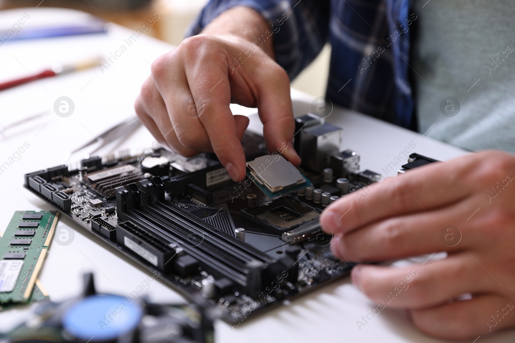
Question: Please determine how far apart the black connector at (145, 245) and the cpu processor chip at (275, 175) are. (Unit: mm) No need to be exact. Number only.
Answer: 105

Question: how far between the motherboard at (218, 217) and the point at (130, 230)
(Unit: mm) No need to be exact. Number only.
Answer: 63

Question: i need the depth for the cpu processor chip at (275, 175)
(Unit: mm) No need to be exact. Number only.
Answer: 490

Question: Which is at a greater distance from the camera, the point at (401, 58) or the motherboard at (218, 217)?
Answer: point at (401, 58)

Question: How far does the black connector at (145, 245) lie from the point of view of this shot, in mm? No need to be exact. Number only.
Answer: 437

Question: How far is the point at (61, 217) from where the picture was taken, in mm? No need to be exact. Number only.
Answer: 496

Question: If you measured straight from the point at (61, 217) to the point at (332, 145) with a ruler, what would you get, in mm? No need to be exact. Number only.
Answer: 208

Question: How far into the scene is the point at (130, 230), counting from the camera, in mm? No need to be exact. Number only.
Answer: 456

